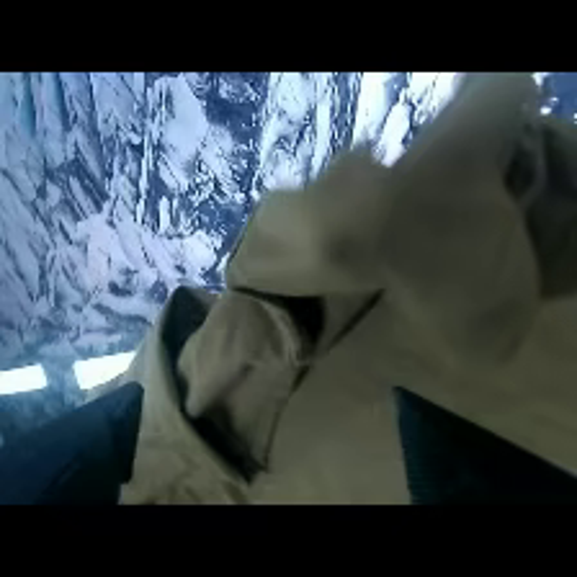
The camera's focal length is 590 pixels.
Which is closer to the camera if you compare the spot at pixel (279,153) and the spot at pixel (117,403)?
The spot at pixel (117,403).

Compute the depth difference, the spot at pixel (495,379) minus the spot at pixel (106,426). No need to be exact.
10cm.

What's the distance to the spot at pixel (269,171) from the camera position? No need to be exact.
32cm.

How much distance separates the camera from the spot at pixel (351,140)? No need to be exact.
28cm.

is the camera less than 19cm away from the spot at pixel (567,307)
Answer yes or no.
No.

